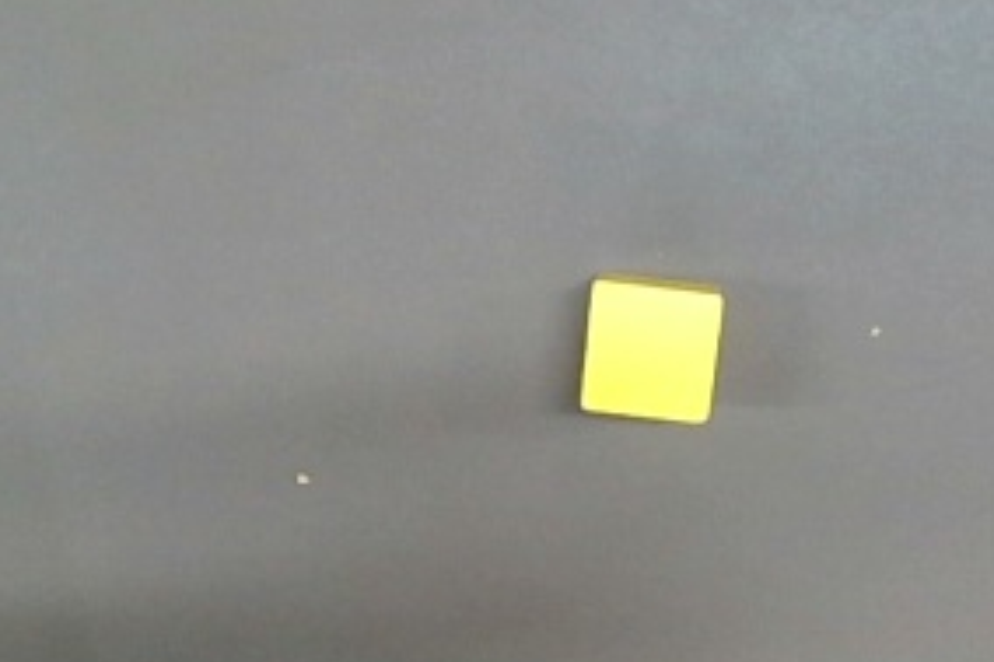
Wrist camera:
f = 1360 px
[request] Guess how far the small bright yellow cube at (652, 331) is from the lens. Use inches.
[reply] 20.0
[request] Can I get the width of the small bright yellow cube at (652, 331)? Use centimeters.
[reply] 4.7
